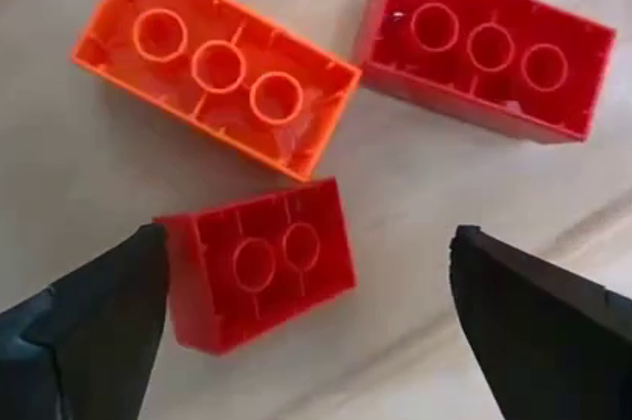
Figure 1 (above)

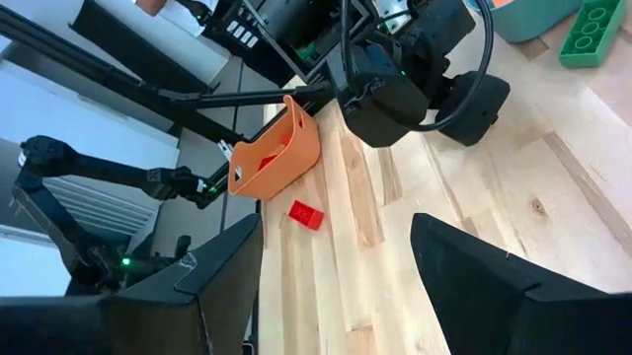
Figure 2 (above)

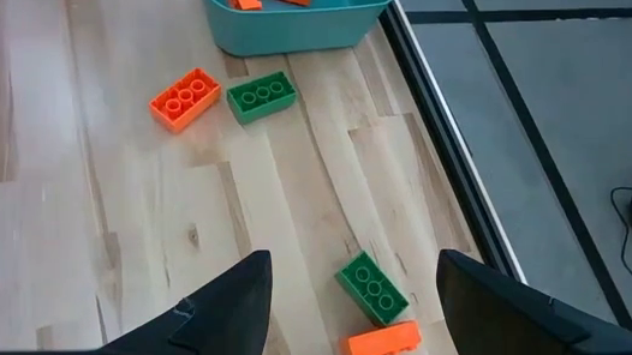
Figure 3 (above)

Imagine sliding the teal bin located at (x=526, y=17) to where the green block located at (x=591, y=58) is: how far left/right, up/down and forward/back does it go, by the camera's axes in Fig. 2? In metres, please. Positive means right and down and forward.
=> +0.038, +0.057, -0.037
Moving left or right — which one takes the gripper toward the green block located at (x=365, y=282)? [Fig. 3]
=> right
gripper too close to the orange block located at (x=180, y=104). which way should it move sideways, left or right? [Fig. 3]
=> right
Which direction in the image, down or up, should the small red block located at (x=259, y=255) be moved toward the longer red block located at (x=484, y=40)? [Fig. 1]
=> up
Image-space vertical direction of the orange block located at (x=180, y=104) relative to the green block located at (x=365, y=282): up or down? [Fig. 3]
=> up
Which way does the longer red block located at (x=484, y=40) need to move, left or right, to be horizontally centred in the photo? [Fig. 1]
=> left
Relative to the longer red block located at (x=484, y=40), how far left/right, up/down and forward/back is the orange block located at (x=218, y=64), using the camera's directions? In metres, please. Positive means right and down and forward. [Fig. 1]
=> -0.070, +0.009, -0.009
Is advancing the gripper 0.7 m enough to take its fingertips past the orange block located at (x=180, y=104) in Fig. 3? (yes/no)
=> Yes.
